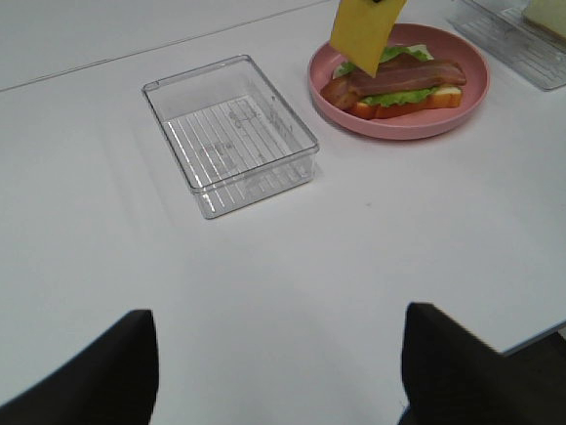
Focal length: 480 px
To get the cheese at (363, 21) straight ahead of the gripper, up or down in its camera view? up
Need the left-right offset of the cheese at (363, 21) wrt the fingertips. Answer in mm. Roughly is fine. right 93 millimetres
Along the approach direction, how far must the gripper still advance to reach the cheese at (363, 21)? Answer in mm. Roughly is fine. 420 millimetres
